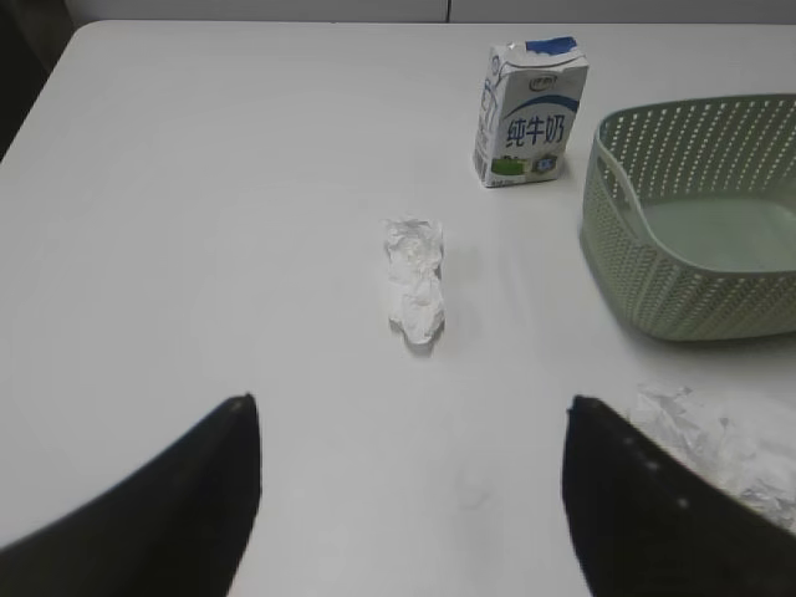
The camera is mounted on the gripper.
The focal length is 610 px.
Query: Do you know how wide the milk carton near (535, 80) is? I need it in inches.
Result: 2.7
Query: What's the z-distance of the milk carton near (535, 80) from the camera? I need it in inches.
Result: 16.9
